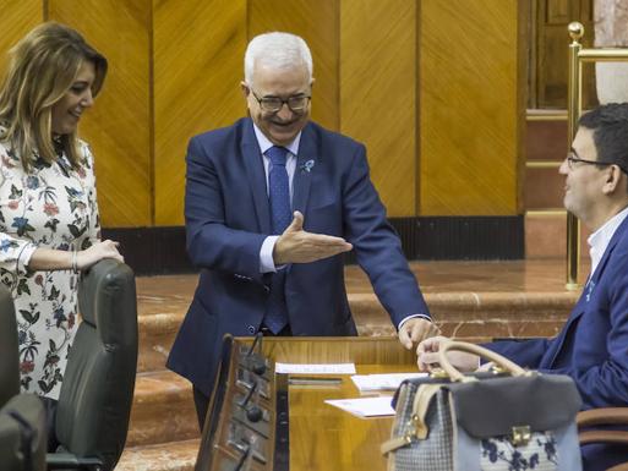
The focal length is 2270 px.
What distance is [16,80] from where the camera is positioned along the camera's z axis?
5.51 metres

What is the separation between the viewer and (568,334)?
484cm

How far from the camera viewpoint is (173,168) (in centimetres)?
1061

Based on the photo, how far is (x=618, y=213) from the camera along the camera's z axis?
4777 mm

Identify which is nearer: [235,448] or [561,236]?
[235,448]

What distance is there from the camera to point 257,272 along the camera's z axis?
5.30 metres

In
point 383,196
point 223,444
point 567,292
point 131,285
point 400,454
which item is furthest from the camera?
point 383,196

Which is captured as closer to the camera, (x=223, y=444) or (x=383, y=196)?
(x=223, y=444)

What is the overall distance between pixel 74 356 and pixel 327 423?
42.8 inches

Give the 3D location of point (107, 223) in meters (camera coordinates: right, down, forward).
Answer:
(-0.95, -0.06, 10.40)

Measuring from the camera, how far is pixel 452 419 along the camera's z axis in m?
3.29

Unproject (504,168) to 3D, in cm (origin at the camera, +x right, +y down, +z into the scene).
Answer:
(95, -33, 1123)

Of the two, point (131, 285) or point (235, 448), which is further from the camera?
point (131, 285)

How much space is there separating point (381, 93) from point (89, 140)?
1.59 m

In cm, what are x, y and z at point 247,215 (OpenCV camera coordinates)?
(-16, -5, 552)

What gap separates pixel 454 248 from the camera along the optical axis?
11245 millimetres

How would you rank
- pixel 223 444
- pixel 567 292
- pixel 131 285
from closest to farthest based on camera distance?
pixel 223 444, pixel 131 285, pixel 567 292

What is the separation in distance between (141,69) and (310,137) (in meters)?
4.90

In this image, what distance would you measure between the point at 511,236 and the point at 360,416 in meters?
6.86

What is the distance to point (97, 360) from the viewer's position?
489cm

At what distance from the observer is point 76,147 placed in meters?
5.78

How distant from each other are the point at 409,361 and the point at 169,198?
17.5 feet

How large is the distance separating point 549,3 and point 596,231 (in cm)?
1227
